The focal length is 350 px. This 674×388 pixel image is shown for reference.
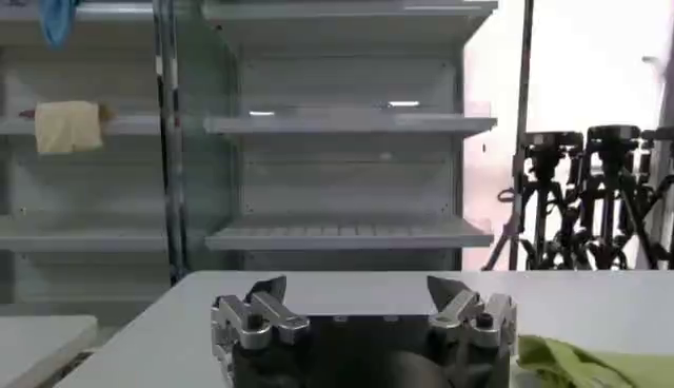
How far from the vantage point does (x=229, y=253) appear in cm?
133.7

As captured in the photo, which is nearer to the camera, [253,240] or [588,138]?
[253,240]

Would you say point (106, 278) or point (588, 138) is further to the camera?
point (106, 278)

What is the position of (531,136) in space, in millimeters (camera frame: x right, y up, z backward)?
(704, 225, -1259)

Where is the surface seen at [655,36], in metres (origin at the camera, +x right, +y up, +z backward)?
(1.448, 0.738, -1.582)

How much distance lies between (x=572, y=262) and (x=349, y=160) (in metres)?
0.88

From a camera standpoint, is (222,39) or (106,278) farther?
(106,278)

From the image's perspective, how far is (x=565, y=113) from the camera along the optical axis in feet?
5.21

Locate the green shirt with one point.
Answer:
(590,364)

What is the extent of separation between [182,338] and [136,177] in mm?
1241

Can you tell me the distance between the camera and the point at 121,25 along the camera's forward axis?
105.9 cm

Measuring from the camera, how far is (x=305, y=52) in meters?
1.40

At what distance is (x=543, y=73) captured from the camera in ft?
5.12

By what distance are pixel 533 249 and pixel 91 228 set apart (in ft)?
5.03

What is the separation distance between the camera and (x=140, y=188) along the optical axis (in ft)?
4.68

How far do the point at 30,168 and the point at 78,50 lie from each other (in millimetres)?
521

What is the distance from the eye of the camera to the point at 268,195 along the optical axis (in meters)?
1.42

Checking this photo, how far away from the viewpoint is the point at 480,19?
1120mm
